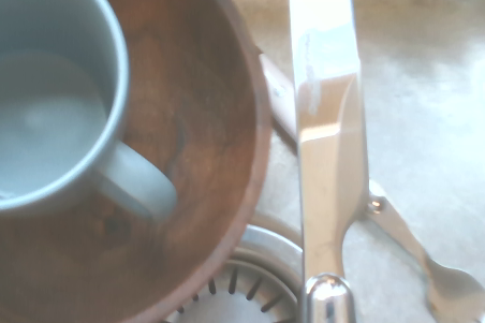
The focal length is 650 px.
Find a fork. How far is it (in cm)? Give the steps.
Location: (475, 320)
Edges: (434, 315), (471, 277)
Size in pixels = sqrt((471 - 434)^2 + (315 - 277)^2) = 53 px
True size: about 2.4 cm
Distance from the camera = focal length * true size / size in pixels = 650 * 2.4 / 53 = 29.4 cm
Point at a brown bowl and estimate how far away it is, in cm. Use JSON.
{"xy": [77, 279], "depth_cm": 26.8}
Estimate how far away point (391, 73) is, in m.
0.307
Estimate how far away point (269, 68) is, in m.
0.296
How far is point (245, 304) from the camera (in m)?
0.291
